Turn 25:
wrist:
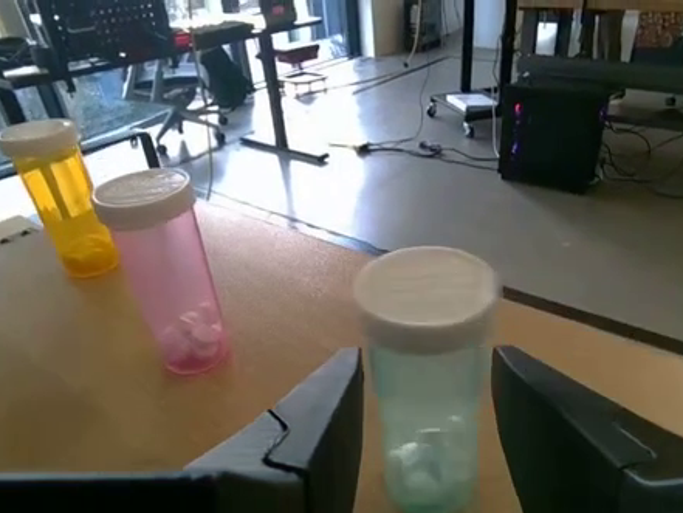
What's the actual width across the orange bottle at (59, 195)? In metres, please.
approximately 0.023 m
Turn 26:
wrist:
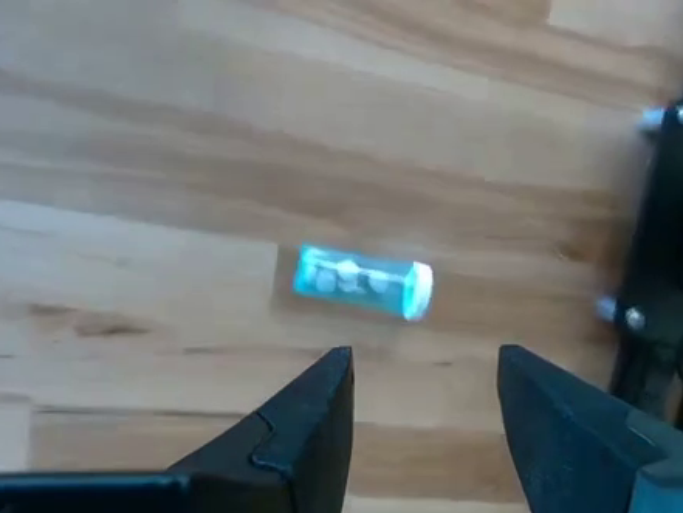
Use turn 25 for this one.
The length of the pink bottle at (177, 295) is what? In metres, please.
approximately 0.065 m
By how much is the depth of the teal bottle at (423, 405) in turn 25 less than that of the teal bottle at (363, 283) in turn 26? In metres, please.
0.155 m
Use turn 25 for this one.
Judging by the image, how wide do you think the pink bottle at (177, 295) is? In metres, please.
approximately 0.024 m
